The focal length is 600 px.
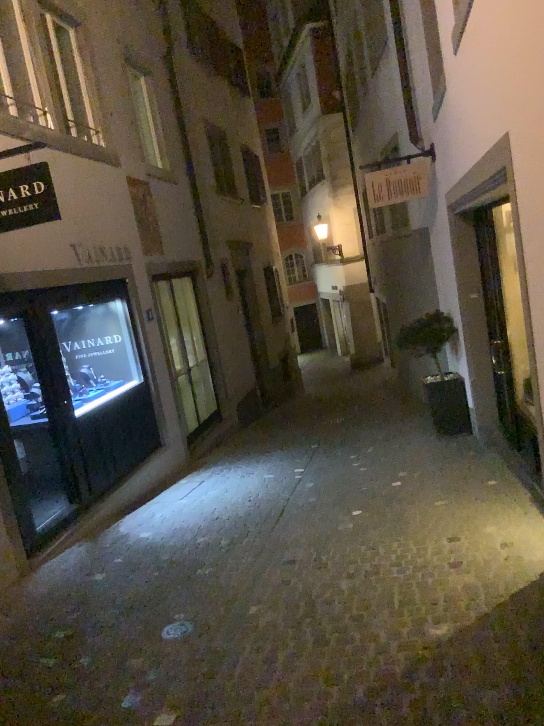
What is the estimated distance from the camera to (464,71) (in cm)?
352

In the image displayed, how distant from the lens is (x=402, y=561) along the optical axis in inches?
146

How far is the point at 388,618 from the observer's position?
3.04 m

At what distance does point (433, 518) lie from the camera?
169 inches

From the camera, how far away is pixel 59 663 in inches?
122

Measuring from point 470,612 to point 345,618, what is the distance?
0.62m

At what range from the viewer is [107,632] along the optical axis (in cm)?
338

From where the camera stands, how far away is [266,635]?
311cm

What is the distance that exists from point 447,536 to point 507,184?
2.25m

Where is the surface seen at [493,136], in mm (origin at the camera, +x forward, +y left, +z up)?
(2885, -1063, 1046)

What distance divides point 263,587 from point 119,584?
1023mm

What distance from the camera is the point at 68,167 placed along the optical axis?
14.3ft

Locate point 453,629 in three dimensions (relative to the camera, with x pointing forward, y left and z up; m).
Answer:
(2.82, -0.85, -1.28)

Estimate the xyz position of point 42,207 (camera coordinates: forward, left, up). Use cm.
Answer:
(412, 156, 101)

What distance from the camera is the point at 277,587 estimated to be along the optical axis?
3.69 metres
